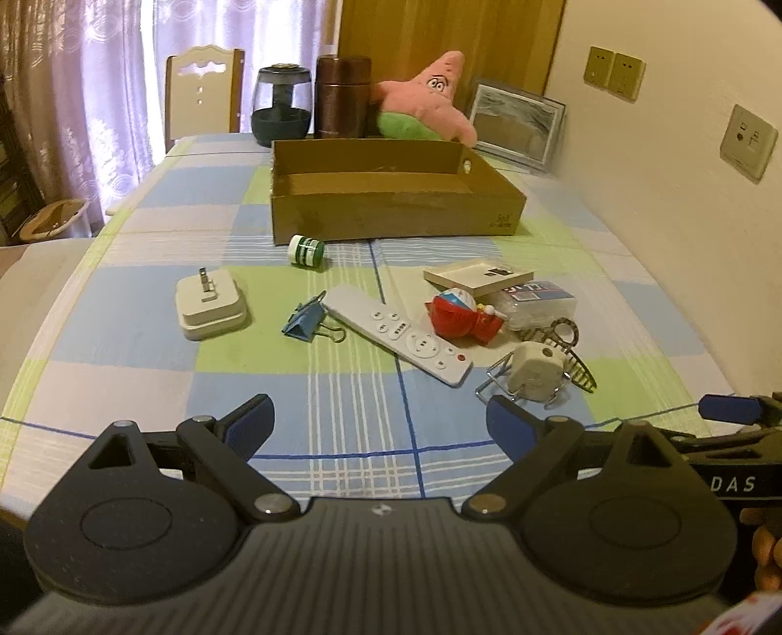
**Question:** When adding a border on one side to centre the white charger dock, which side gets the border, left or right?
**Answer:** left

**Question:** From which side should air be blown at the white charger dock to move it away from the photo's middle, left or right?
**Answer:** right

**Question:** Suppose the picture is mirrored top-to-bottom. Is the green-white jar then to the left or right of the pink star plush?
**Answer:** left

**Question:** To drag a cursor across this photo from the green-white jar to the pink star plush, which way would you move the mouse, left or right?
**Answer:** right

